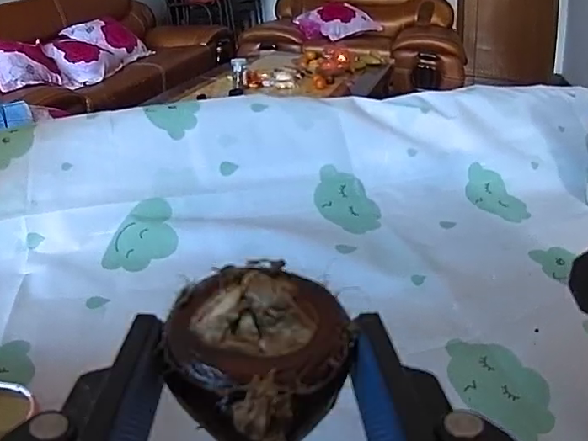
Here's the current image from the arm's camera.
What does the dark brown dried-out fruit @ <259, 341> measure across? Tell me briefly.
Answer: I'd estimate 4.0 cm.
